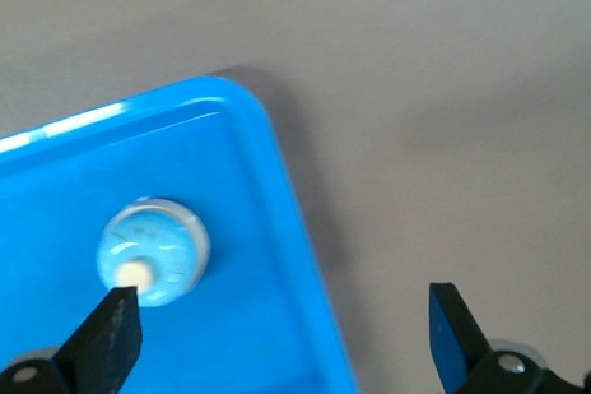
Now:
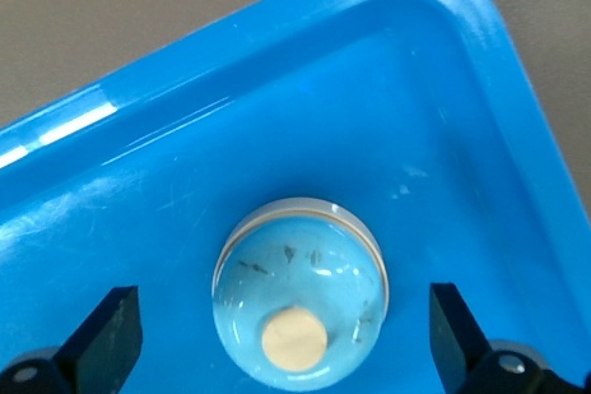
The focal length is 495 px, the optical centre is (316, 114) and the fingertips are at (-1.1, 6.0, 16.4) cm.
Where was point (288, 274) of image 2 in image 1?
[137, 242]
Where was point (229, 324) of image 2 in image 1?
[102, 261]
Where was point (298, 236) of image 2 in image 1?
[146, 223]
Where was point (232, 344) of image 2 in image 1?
[102, 271]
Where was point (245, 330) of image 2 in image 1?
[109, 267]
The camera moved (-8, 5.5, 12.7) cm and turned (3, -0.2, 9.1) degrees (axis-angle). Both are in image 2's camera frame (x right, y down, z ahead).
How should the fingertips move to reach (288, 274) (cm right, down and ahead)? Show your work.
Same point in image 1: (137, 242)
Lens distortion: small
With the camera's turn undone = (137, 242) rotated by (-3, 0.2, -9.1) degrees = (161, 297)
Shift in x = 161 - 288 = -127 px
Pixels from centre = 161 - 316 = -155 px
Depth = (focal length * move right - pixels from centre * move ahead) / shift = (495 * (-8) - (-155) * 12.7) / (-127) = (-3960 - (-1968.5)) / (-127) = -1991.5 / (-127) = 15.7 cm
Right of the camera = (x - centre x) * depth / focal length = (288 - 316) * 15.7 / 495 = -0.9 cm
Down from the camera = (y - centre y) * depth / focal length = (274 - 114) * 15.7 / 495 = 5.1 cm
From the fingertips = (right, down, depth) - fingertips = (-0.9, 5.1, 15.7) - (-1.1, 6.0, 16.4) = (0.2, -0.9, -0.7) cm
Between the fingers? yes
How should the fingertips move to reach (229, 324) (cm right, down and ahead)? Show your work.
Same point in image 1: (102, 261)
Lens distortion: small
With the camera's turn undone = (102, 261) rotated by (-3, 0.2, -9.1) degrees = (128, 322)
Shift in x = 128 - 229 = -101 px
Pixels from centre = 128 - 316 = -188 px
Depth = (focal length * move right - pixels from centre * move ahead) / shift = (495 * (-8) - (-188) * 12.7) / (-101) = (-3960 - (-2387.6)) / (-101) = -1572.4 / (-101) = 15.6 cm
Right of the camera = (x - centre x) * depth / focal length = (229 - 316) * 15.6 / 495 = -2.7 cm
Down from the camera = (y - centre y) * depth / focal length = (324 - 114) * 15.6 / 495 = 6.6 cm
From the fingertips = (right, down, depth) - fingertips = (-2.7, 6.6, 15.6) - (-1.1, 6.0, 16.4) = (-1.6, 0.6, -0.8) cm
Between the fingers? yes
